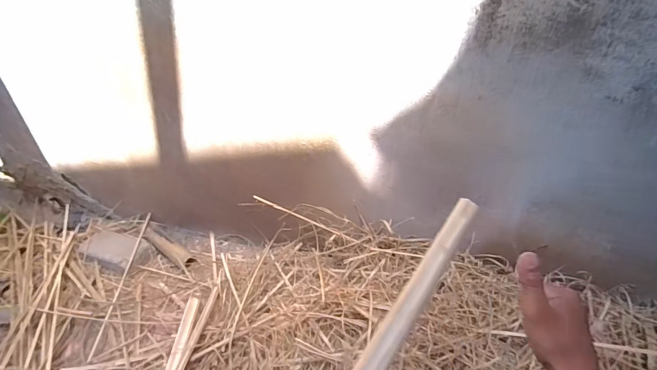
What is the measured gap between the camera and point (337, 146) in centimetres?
88.7

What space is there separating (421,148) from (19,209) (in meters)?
1.412

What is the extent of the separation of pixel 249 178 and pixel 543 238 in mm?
770

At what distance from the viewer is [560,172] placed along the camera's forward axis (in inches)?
30.78

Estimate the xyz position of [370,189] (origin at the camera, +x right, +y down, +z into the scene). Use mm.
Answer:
(110, 12, 949)

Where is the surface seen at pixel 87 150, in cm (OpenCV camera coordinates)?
(-84.7, -12.2, 128.6)

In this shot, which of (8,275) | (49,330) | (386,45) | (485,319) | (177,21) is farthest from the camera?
(8,275)

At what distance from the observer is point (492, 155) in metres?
0.796

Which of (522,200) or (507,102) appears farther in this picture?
(522,200)

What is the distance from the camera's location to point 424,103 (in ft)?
2.471

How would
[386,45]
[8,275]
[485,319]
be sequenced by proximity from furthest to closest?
[8,275] → [485,319] → [386,45]

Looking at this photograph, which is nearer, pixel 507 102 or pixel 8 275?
pixel 507 102

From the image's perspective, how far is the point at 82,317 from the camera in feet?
3.299

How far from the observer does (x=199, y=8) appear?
75.3 cm

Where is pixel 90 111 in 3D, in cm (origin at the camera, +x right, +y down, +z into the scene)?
(-82.2, -25.3, 126.0)

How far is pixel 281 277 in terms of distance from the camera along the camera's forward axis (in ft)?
3.308

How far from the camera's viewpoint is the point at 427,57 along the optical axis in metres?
0.696

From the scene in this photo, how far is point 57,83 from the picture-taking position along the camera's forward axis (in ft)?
3.780

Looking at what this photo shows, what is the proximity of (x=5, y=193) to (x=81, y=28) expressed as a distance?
717 mm

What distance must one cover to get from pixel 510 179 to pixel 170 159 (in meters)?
0.905

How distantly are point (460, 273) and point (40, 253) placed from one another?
4.149ft

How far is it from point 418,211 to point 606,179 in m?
0.402
